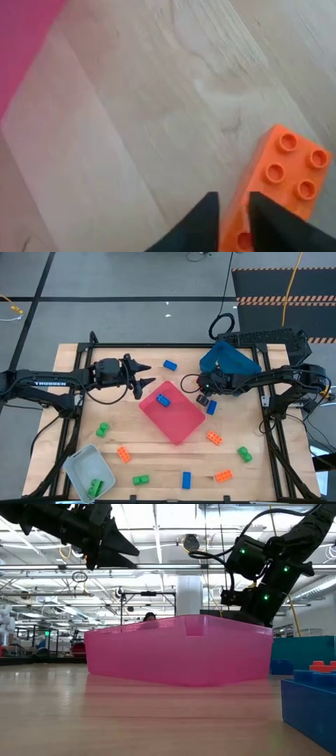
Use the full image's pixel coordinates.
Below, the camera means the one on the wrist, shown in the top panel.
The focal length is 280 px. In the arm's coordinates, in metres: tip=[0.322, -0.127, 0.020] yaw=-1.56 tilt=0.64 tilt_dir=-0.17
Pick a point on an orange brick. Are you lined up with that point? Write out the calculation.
Orange brick: at (282, 196)
Spot straight below the gripper: (227, 205)
Offset right in the picture ≈ 0.023 m
Offset up in the picture ≈ 0.004 m
Picture right, in the arm's axes = (cos(yaw), sin(yaw)) = (cos(-1.56), sin(-1.56)) = (0.011, -1.000)
Picture up, in the arm's axes = (-sin(yaw), cos(yaw)) = (1.000, 0.011)
Move = offset right × picture right + offset up × picture up = 0.023 × (0.011, -1.000) + 0.004 × (1.000, 0.011) = (0.004, -0.023) m
Target = tip + move = (0.322, -0.127) + (0.004, -0.023) = (0.326, -0.150) m
Length of the move = √(0.004² + (-0.023)²) = 0.023 m
Lined up (within 0.02 m)? 0.023 ≥ 0.02, so no
